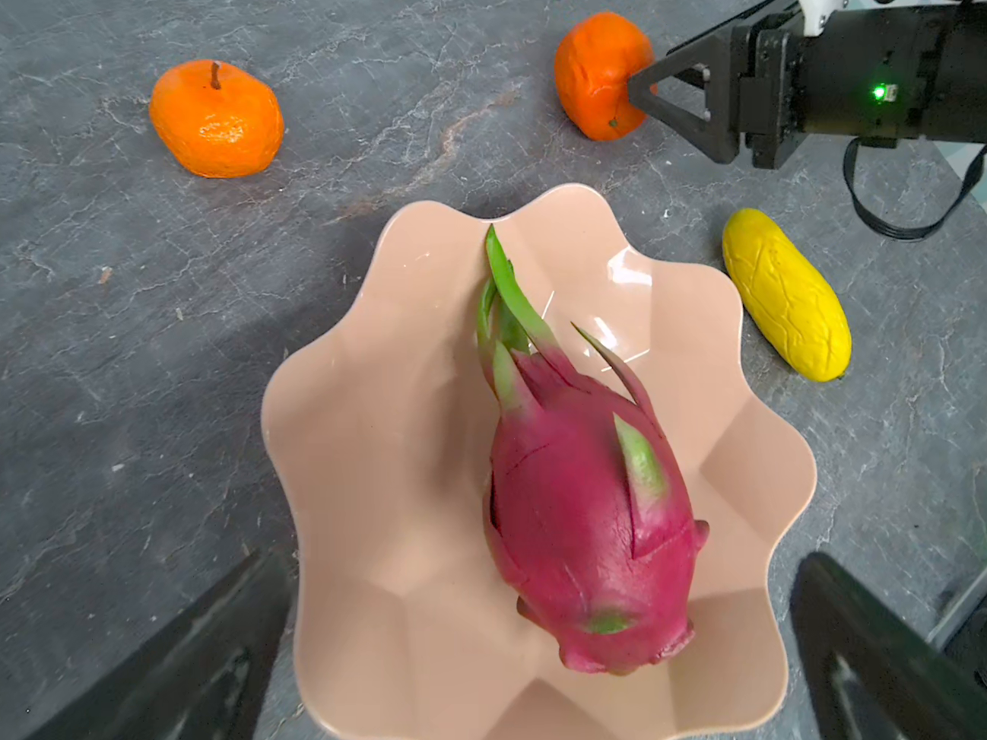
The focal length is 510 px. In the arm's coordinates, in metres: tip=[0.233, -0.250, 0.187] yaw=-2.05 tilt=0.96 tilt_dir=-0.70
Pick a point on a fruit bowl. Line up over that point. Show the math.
Fruit bowl: at (423, 665)
Where the gripper would land: (422, 578)
Error right in the picture: about 0.001 m
Error up in the picture: about -0.028 m
Picture right, in the arm's axes = (cos(yaw), sin(yaw)) = (cos(-2.05), sin(-2.05)) = (-0.461, -0.887)
Picture up, in the arm's axes = (-sin(yaw), cos(yaw)) = (0.887, -0.461)
Move = error right * picture right + error up * picture up = 0.001 * (-0.461, -0.887) + (-0.028) * (0.887, -0.461) = (-0.025, 0.012) m
Target = tip + move = (0.233, -0.250) + (-0.025, 0.012) = (0.208, -0.238) m
Length of the move = sqrt((-0.025)^2 + 0.012^2) = 0.028 m
Lined up to begin with (within 0.02 m)? 0.028 >= 0.02, so no
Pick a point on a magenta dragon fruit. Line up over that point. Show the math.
Magenta dragon fruit: at (595, 535)
Where the gripper would land: (422, 578)
Error right in the picture: about 0.053 m
Error up in the picture: about 0.014 m
Picture right, in the arm's axes = (cos(yaw), sin(yaw)) = (cos(-2.05), sin(-2.05)) = (-0.461, -0.887)
Picture up, in the arm's axes = (-sin(yaw), cos(yaw)) = (0.887, -0.461)
Move = error right * picture right + error up * picture up = 0.053 * (-0.461, -0.887) + 0.014 * (0.887, -0.461) = (-0.012, -0.053) m
Target = tip + move = (0.233, -0.250) + (-0.012, -0.053) = (0.221, -0.303) m
Length of the move = sqrt((-0.012)^2 + (-0.053)^2) = 0.054 m
Lined up to begin with (within 0.02 m)? 0.054 >= 0.02, so no
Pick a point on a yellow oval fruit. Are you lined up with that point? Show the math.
Yellow oval fruit: at (793, 303)
Where the gripper would land: (422, 578)
Error right in the picture: about 0.226 m
Error up in the picture: about 0.149 m
Picture right, in the arm's axes = (cos(yaw), sin(yaw)) = (cos(-2.05), sin(-2.05)) = (-0.461, -0.887)
Picture up, in the arm's axes = (-sin(yaw), cos(yaw)) = (0.887, -0.461)
Move = error right * picture right + error up * picture up = 0.226 * (-0.461, -0.887) + 0.149 * (0.887, -0.461) = (0.028, -0.269) m
Target = tip + move = (0.233, -0.250) + (0.028, -0.269) = (0.261, -0.519) m
Length of the move = sqrt(0.028^2 + (-0.269)^2) = 0.270 m
Lined up (within 0.02 m)? 0.270 >= 0.02, so no
